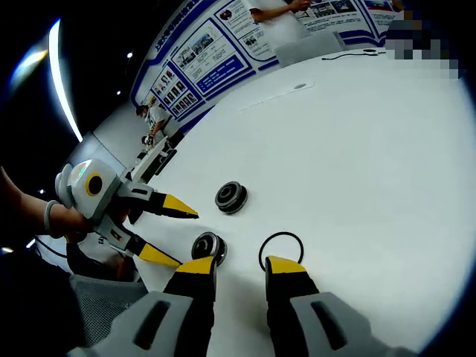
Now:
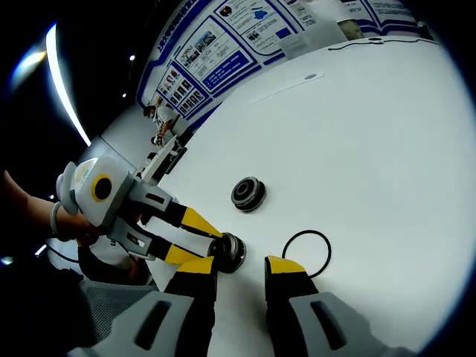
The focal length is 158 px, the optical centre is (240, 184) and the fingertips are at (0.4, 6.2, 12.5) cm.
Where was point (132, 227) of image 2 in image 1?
[116, 226]
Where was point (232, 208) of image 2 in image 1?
[215, 210]
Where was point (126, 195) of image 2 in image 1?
[114, 194]
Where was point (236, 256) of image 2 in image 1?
[216, 254]
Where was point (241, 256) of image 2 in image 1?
[221, 254]
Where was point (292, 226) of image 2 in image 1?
[270, 227]
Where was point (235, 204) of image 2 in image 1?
[218, 206]
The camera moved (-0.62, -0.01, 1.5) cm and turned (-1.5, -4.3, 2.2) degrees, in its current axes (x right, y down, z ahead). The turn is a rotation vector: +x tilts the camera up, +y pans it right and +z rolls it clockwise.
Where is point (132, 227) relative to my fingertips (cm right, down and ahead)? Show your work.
In image 1: (116, 226)
Lens distortion: too large to triangulate
Estimated depth: about 13.8 cm
Right of the camera: about -11.9 cm
Down from the camera: about 4.8 cm
Offset = (right, down, depth) - fingertips = (-11.9, 4.8, 13.8) - (0.4, 6.2, 12.5) = (-12.3, -1.4, 1.3) cm
Would the fingertips close on that exact spot? no
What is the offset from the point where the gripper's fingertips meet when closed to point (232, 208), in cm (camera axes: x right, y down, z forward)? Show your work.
In image 1: (215, 210)
Lens distortion: small
With the camera's turn undone = (215, 210) rotated by (1.5, 4.3, -2.2) degrees = (228, 206)
Parallax in x = 228 - 232 = -4 px, too small to triangulate
Estimated depth: about 21.4 cm
Right of the camera = (x - centre x) * depth / focal length = (232 - 240) * 21.4 / 158 = -1.1 cm
Down from the camera = (y - centre y) * depth / focal length = (208 - 184) * 21.4 / 158 = 3.3 cm
Offset = (right, down, depth) - fingertips = (-1.1, 3.3, 21.4) - (0.4, 6.2, 12.5) = (-1.5, -2.9, 8.9) cm
Would the fingertips close on that exact spot? no
